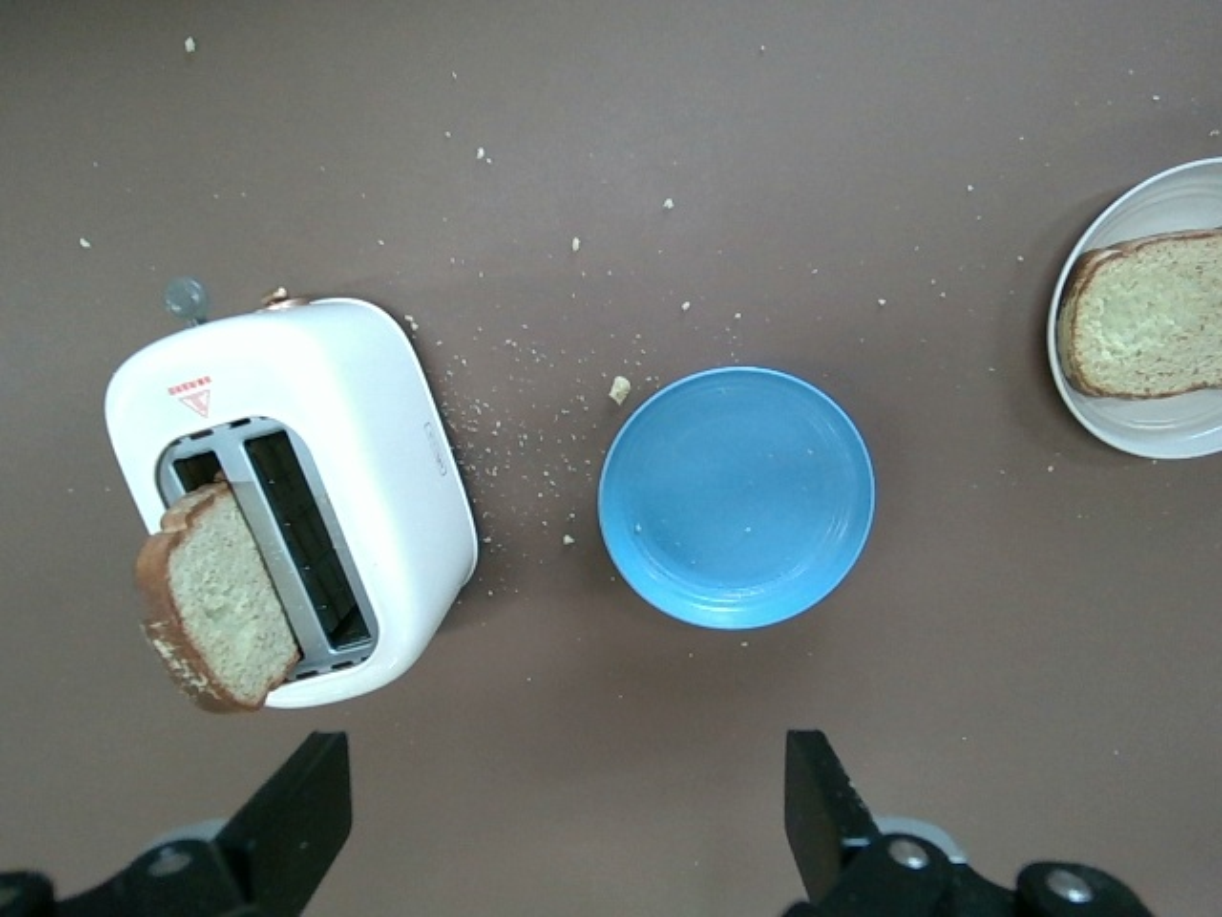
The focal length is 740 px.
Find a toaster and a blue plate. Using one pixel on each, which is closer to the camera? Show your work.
Toaster: at (298, 400), depth ≈ 37.8 cm
Blue plate: at (736, 488), depth ≈ 54.6 cm
Comparison: 37.8 < 54.6
Closer: toaster
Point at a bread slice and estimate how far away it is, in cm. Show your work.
Location: (218, 629)
Opposite edges: (168, 509), (250, 709)
Size in the image = √((250 - 168)² + (709 - 509)²) = 216 px
Physical size ≈ 10.6 cm
Depth = focal length · physical size / size in the image = 740 · 10.6 / 216 = 36.3 cm
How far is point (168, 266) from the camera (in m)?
0.517
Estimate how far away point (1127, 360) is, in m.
0.501
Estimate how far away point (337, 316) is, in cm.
44.2
